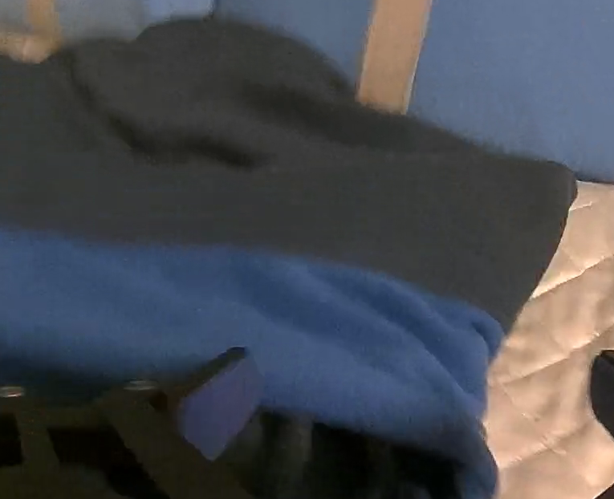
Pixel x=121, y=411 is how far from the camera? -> 8.5 centimetres.
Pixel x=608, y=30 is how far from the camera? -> 35.8 centimetres.
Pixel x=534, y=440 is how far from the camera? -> 22.6 centimetres.
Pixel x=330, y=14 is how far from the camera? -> 43.6 centimetres.
